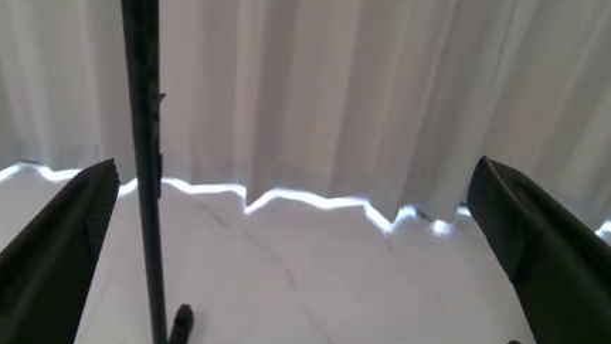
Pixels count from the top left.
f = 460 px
Prompt: Estimate the distance between the camera and the spot at (x=12, y=46). Reply in plain English.
Response: The distance between the lens and the spot at (x=12, y=46) is 46.6 inches.

Prompt: Along the viewing direction, how far away is the spot at (x=362, y=329)? Reply in plain English.
Response: The spot at (x=362, y=329) has a depth from the camera of 41.5 inches.

Prompt: Please compare the spot at (x=173, y=252) and the spot at (x=423, y=217) and say which is nearer to the camera. Reply in plain English.
Response: Checking the spot at (x=173, y=252) against the spot at (x=423, y=217), the one with less depth is the spot at (x=173, y=252).

Prompt: Now find how far the spot at (x=423, y=217) is from the spot at (x=124, y=264). Reply in plain English.
Response: From the spot at (x=124, y=264) to the spot at (x=423, y=217) it is 35.3 inches.

